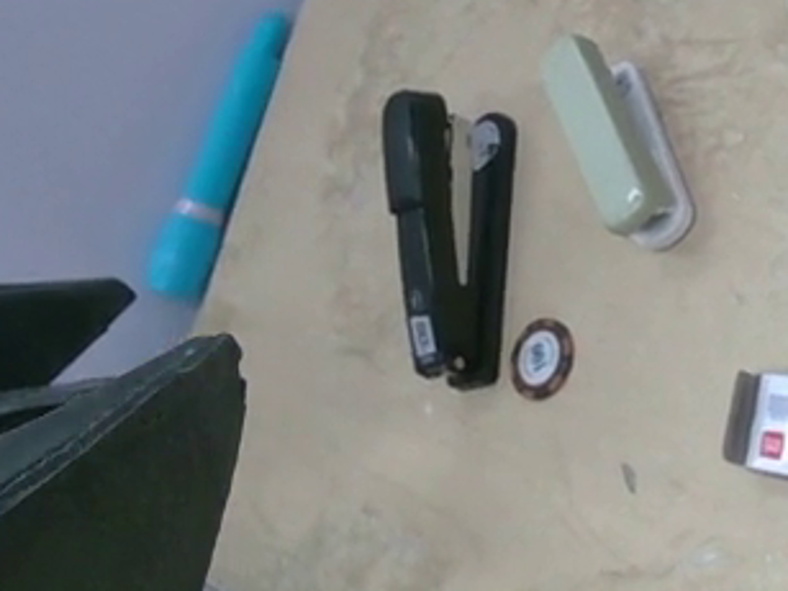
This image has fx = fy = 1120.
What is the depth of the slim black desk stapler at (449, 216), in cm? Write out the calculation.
Physical span: about 14.2 cm
Edges: (449, 114), (449, 384)
Apparent span = 384 - 114 = 270 px
Depth = focal length * physical span / apparent span = 1120 * 14.2 / 270 = 58.9 cm
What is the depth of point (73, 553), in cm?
9.9
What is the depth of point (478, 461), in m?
0.548
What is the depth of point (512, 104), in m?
0.619
